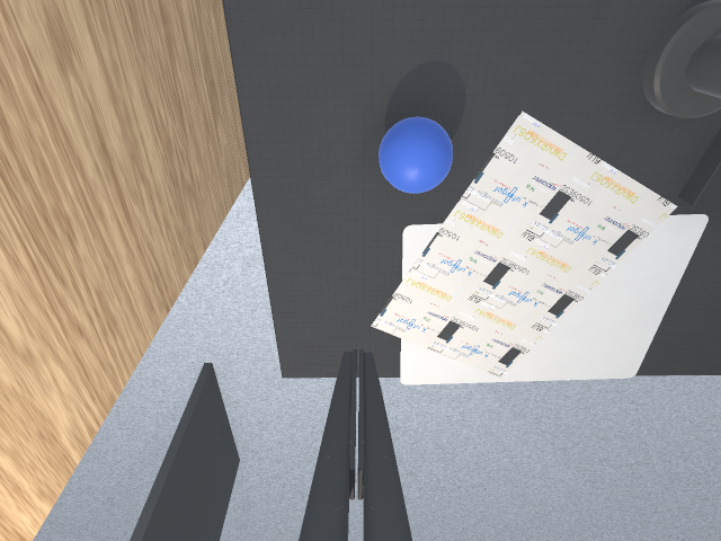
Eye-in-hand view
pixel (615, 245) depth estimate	46.6 cm
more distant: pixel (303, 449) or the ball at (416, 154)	pixel (303, 449)
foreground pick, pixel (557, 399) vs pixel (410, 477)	pixel (557, 399)
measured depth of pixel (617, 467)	215.5 cm
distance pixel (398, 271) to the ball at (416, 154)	17.1 cm
